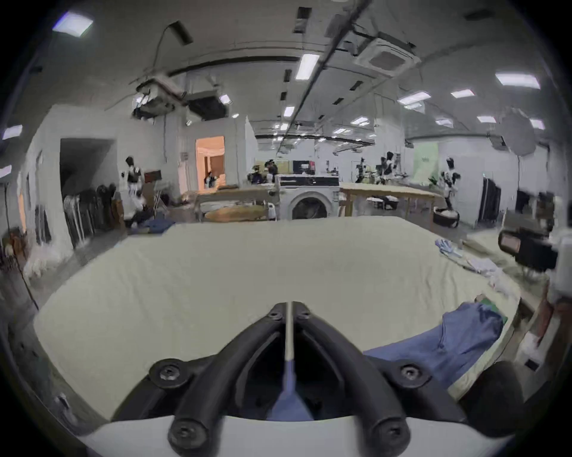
For this image, determine the depth of the surface at [172, 107].
A) 5.8 feet
B) 12.6 feet
Answer: B
Which is farther out, the surface at [239, 320] or the surface at [239, 248]?
A) the surface at [239, 248]
B) the surface at [239, 320]
Answer: A
i need the depth for the surface at [402, 161]
A) 17.8 feet
B) 10.4 feet
Answer: A
